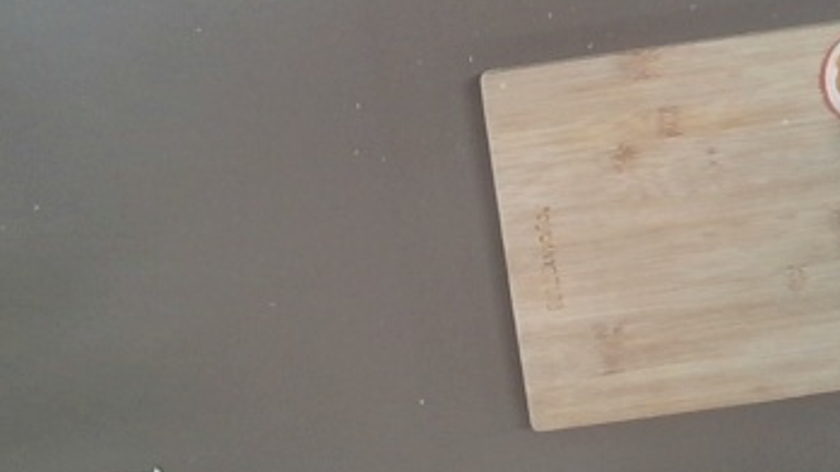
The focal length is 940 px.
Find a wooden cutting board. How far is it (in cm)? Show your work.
Position in the image: (691, 210)
Opposite edges: (749, 34), (801, 394)
Size in pixels = √((801 − 749)² + (394 − 34)²) = 364 px
Physical size ≈ 23.9 cm
Depth = focal length × physical size / size in pixels = 940 × 23.9 / 364 = 61.7 cm
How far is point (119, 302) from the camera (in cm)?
60.9
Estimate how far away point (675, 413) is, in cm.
61.5
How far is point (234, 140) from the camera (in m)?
0.588
